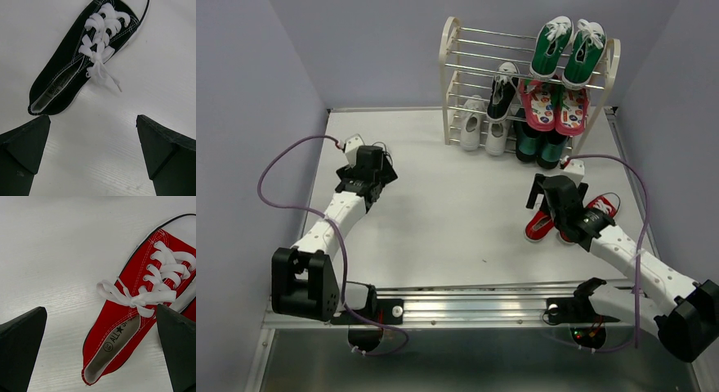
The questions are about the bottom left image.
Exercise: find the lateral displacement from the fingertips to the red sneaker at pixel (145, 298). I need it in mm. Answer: Right by 44 mm
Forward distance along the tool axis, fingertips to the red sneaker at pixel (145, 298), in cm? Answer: 3.3 cm
